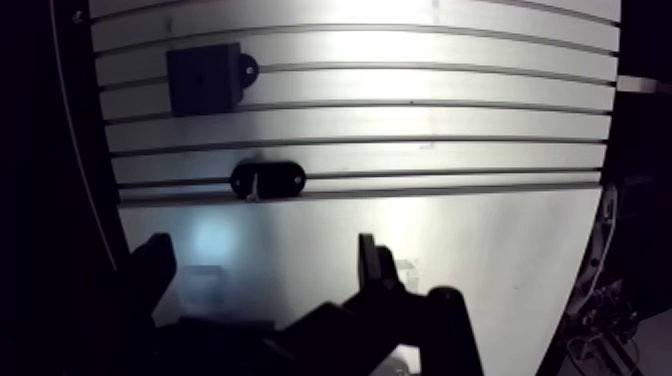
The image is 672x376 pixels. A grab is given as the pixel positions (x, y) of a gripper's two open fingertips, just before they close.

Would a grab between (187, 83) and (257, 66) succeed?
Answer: No

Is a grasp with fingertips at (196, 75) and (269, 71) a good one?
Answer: No

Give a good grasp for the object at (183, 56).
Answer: [[219, 38], [224, 111]]

